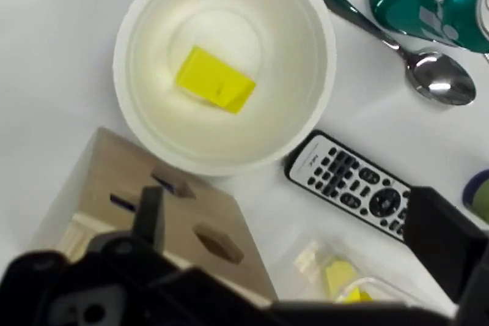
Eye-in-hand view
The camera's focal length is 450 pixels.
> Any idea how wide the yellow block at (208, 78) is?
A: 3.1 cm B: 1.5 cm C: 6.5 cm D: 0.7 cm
A
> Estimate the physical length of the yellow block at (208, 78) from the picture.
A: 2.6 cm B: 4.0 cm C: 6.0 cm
C
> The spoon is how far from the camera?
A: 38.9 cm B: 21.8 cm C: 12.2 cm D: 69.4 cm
A
